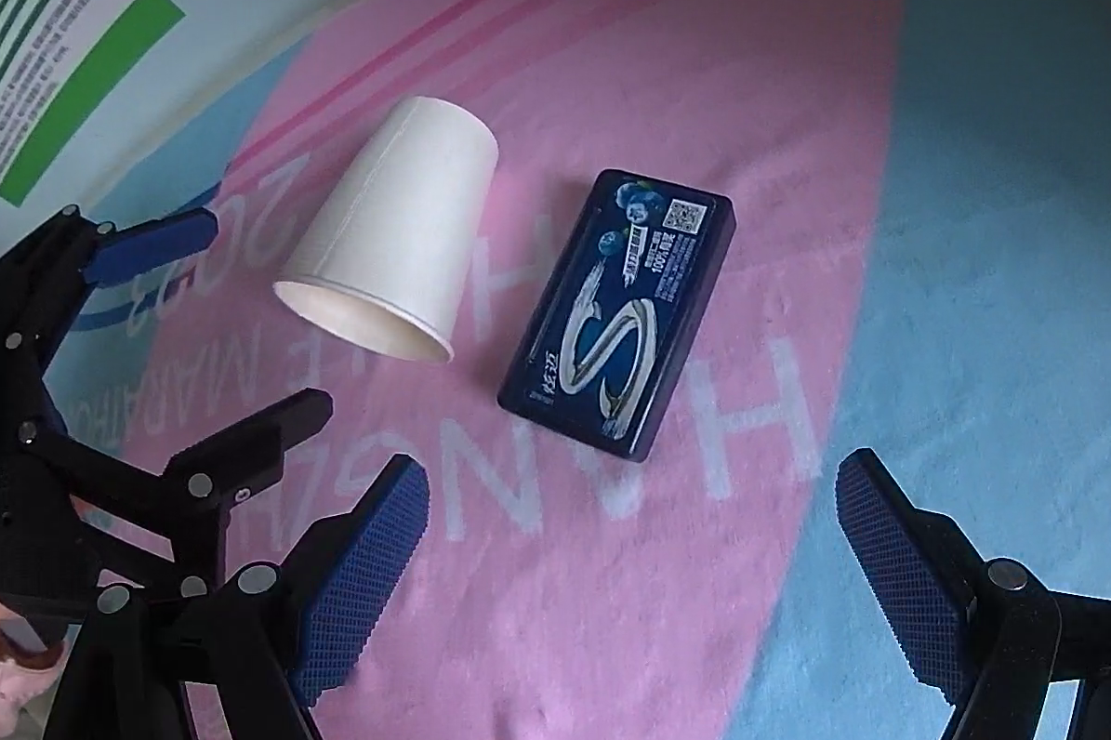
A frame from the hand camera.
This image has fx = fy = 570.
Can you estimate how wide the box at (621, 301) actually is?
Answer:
5.1 centimeters.
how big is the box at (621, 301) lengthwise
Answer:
8.9 centimeters.
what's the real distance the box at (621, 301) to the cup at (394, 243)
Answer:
7.6 centimeters.
